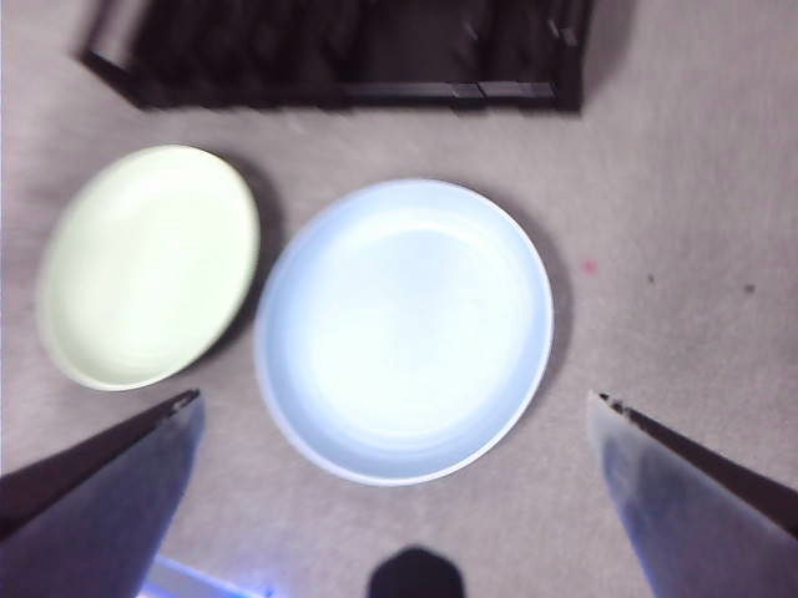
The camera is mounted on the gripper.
the green plate seen at [147, 264] z distance from camera = 46.7 cm
the plate rack seen at [343, 51] / the green plate seen at [147, 264] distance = 23.6 cm
width of the blue plate seen at [402, 327] = 20.8 cm
the plate rack seen at [343, 51]/the blue plate seen at [402, 327] farther from lens = the plate rack
